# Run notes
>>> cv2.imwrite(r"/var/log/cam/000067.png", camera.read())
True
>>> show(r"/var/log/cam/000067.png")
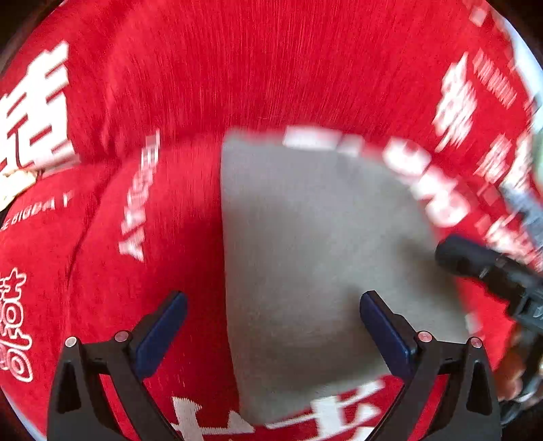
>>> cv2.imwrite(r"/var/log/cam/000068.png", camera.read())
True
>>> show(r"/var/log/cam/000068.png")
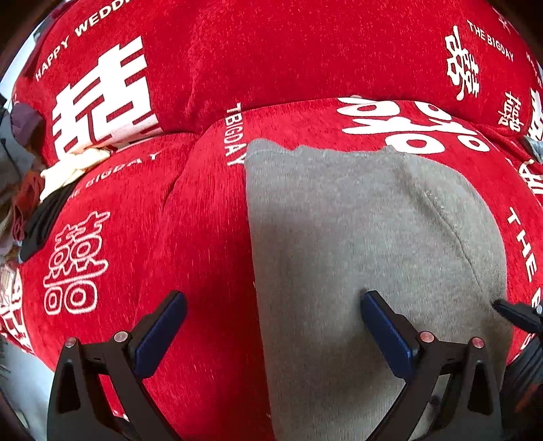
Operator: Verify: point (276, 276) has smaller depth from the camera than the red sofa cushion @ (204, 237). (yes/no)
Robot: yes
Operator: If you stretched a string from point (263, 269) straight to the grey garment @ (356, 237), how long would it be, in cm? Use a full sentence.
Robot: The segment joining point (263, 269) and the grey garment @ (356, 237) has a length of 6.2cm.
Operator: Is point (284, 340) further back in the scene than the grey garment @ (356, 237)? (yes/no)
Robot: no
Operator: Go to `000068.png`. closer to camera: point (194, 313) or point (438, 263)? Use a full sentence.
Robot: Looking at point (194, 313) and point (438, 263), what sits nearer the lens is point (438, 263).
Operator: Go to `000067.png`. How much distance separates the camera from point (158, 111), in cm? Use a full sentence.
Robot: The distance between the lens and point (158, 111) is 22.2cm.
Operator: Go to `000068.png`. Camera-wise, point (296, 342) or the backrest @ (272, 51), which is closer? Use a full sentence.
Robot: When point (296, 342) and the backrest @ (272, 51) are compared by distance to the camera, the closer is point (296, 342).
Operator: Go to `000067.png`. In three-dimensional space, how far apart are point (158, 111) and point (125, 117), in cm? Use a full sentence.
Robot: The Euclidean distance from point (158, 111) to point (125, 117) measures 5.7cm.
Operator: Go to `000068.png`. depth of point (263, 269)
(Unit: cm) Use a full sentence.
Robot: In camera coordinates, point (263, 269) has a depth of 12.5cm.
